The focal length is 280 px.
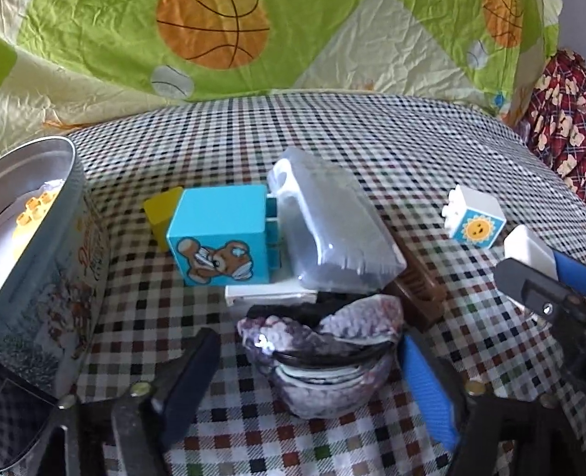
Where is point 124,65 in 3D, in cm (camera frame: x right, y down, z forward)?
(-24.1, -24.9, 29.0)

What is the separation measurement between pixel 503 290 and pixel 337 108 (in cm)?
33.4

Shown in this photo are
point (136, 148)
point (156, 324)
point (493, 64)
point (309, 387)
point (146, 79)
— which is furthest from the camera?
point (493, 64)

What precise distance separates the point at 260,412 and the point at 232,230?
7.7 centimetres

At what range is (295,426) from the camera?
0.098 metres

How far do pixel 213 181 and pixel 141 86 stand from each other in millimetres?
267

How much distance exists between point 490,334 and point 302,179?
5.50 inches

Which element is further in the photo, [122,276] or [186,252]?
[122,276]

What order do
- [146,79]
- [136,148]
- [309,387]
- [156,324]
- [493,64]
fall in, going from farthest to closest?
1. [493,64]
2. [146,79]
3. [136,148]
4. [156,324]
5. [309,387]

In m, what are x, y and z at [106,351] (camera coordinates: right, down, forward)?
(-0.098, 0.057, 0.113)

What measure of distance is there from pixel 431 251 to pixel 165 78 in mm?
407

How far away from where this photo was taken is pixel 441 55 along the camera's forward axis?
15.04 inches

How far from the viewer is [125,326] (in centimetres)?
12.5

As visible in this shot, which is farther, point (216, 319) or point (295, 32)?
point (295, 32)

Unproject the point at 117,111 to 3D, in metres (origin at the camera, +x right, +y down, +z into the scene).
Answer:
(-0.274, -0.201, 0.343)

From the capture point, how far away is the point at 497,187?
258 mm

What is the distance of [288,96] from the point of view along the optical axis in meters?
0.400

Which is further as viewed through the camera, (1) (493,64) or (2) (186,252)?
(1) (493,64)

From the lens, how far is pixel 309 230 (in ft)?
0.372

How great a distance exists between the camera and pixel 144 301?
13.7 centimetres

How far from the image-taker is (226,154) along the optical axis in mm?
256

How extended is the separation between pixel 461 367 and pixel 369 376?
0.224 ft

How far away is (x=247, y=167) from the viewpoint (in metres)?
0.239
